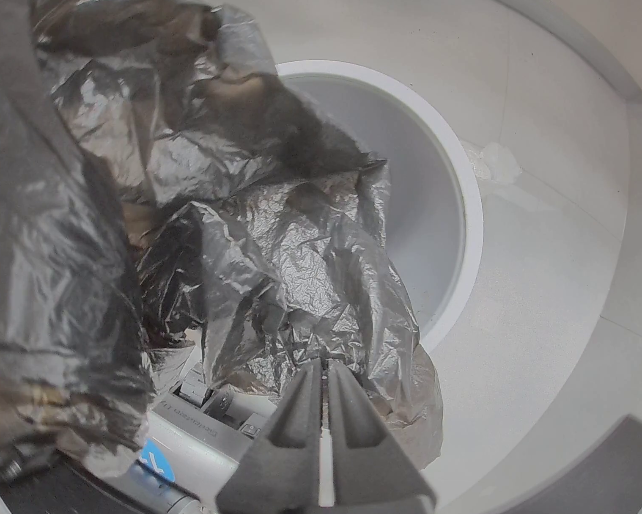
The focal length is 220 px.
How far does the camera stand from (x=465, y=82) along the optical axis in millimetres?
285

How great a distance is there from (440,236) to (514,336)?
0.41 meters

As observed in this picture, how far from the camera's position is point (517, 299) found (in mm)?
331

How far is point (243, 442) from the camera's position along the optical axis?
264 millimetres

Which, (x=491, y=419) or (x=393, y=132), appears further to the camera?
(x=491, y=419)

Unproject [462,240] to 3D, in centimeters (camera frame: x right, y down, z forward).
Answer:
(8.5, -1.0, 11.6)

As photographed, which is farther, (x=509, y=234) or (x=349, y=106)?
(x=509, y=234)

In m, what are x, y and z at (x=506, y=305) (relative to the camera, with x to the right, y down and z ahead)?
(0.355, 0.095, 0.336)

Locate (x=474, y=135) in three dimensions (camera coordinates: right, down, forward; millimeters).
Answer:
(269, -209, 301)

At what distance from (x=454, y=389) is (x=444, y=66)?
63.7 centimetres

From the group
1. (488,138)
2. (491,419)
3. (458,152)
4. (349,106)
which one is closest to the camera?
(458,152)

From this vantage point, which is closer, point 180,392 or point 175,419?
point 175,419

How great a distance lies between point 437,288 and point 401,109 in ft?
0.38

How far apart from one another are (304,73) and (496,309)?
46.5cm

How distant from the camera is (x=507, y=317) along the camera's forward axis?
33.9 centimetres

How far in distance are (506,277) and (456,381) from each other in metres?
0.23

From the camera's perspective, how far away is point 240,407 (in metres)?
0.42

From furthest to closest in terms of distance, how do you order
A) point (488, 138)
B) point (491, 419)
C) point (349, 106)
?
point (491, 419), point (488, 138), point (349, 106)

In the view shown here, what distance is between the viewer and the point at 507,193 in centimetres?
30.7

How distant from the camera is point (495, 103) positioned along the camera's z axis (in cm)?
28.1

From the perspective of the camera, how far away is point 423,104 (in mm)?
105

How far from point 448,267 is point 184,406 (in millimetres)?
421

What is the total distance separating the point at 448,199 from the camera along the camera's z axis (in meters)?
0.12
